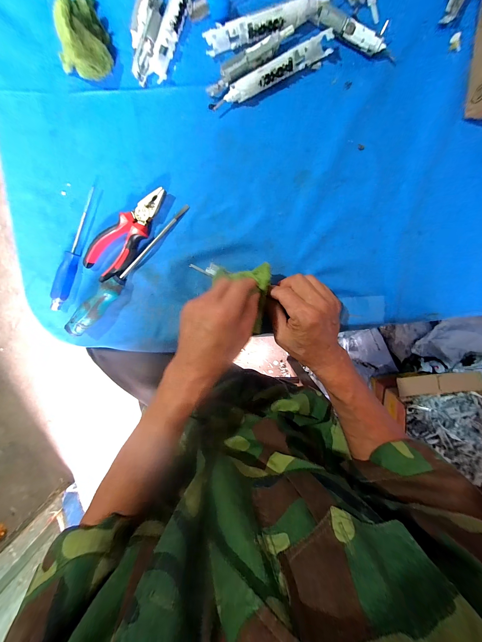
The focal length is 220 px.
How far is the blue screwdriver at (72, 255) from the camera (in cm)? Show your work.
Edge pixels: (94, 188), (53, 310)
Physical span parallel to the image plane ≈ 19.5 cm
Span in pixels = √((94 - 53)² + (310 - 188)²) = 129 px
Depth = focal length · physical span / span in pixels = 220 · 19.5 / 129 = 33.3 cm
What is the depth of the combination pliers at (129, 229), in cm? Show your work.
Edge pixels: (158, 187), (90, 268)
Physical span parallel to the image plane ≈ 15.5 cm
Span in pixels = √((158 - 90)² + (268 - 187)²) = 106 px
Depth = focal length · physical span / span in pixels = 220 · 15.5 / 106 = 32.2 cm
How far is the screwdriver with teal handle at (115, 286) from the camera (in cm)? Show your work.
Edge pixels: (66, 330), (188, 208)
Physical span parallel to the image plane ≈ 25.2 cm
Span in pixels = √((188 - 66)² + (330 - 208)²) = 173 px
Depth = focal length · physical span / span in pixels = 220 · 25.2 / 173 = 32.0 cm
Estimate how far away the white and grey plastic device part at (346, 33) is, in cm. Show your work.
Edge pixels: (318, 11), (385, 52)
Physical span parallel to the image plane ≈ 10.1 cm
Span in pixels = √((385 - 318)² + (52 - 11)²) = 79 px
Depth = focal length · physical span / span in pixels = 220 · 10.1 / 79 = 28.1 cm
